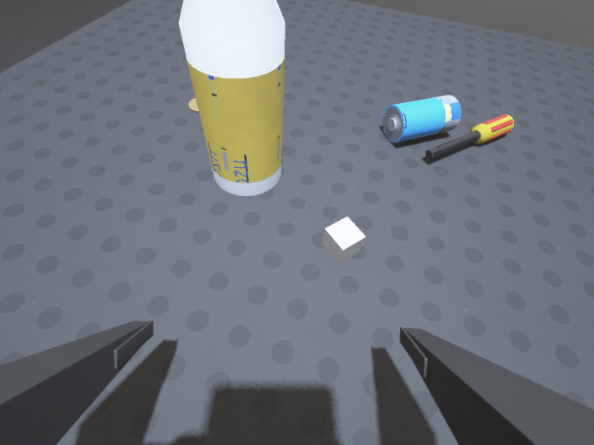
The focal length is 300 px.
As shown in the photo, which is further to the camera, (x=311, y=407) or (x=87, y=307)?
(x=87, y=307)

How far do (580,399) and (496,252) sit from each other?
0.305ft

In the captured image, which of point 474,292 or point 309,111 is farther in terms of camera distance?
point 309,111

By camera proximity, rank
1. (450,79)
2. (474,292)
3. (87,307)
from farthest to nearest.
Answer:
(450,79)
(474,292)
(87,307)

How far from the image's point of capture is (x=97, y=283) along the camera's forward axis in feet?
0.621

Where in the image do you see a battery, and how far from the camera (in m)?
(421, 118), 0.264 m

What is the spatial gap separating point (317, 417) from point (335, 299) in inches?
2.54

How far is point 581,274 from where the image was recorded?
0.214 metres

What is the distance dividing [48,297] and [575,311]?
1.082 ft

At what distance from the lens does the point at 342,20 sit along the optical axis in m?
0.440

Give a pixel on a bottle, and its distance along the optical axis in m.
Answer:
(238, 87), 0.165 m

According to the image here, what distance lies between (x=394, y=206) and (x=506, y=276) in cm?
8.9

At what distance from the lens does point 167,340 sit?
0.565 feet

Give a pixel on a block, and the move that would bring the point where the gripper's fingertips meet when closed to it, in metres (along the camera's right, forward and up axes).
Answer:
(342, 240), offset (0.039, 0.062, 0.036)

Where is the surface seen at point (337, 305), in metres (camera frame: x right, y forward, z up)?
(0.026, 0.190, -0.052)

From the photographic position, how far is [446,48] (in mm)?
407

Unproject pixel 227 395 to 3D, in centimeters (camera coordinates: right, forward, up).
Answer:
(-3.6, 15.8, -9.0)

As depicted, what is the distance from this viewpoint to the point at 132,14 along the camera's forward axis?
41.0 cm

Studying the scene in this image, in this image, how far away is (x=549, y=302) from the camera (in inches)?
7.87

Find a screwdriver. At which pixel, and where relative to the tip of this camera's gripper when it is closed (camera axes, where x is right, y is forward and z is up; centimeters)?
[475, 135], offset (17.2, 14.4, 12.7)

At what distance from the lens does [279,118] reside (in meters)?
0.200
